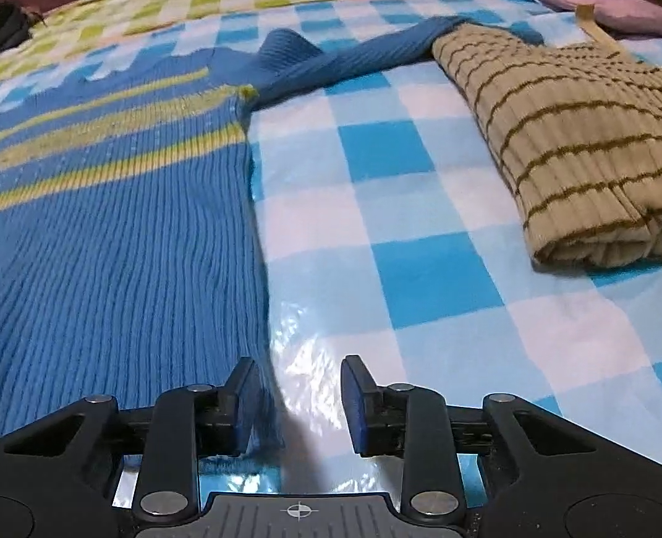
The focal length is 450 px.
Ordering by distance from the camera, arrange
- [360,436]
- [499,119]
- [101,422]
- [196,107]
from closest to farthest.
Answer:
[101,422], [360,436], [499,119], [196,107]

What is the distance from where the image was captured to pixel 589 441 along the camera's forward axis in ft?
0.221

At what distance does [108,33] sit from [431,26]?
577 millimetres

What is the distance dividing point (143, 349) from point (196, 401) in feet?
0.422

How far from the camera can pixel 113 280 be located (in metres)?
0.234

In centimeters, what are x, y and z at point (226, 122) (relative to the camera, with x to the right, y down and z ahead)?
(-7.6, -10.7, 32.1)

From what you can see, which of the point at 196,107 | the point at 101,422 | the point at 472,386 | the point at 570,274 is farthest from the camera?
the point at 196,107

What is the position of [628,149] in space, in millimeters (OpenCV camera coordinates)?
(173, -66, 220)

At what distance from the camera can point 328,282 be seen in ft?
0.760

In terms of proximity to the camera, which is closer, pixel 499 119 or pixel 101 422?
pixel 101 422

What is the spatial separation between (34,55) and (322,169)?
726mm

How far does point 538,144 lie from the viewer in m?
0.235

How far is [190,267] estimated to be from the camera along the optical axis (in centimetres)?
23.7

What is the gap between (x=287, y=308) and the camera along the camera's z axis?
221 millimetres

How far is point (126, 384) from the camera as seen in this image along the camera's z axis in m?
0.196

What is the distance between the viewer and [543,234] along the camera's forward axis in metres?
0.215

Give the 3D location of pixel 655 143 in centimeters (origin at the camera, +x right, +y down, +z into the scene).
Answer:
(18.8, -7.0, 21.1)

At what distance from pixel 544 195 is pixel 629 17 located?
1.340 feet

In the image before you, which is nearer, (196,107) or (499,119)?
(499,119)

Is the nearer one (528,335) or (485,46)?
(528,335)

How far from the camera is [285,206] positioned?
0.902 ft

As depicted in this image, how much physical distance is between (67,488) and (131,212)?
252mm
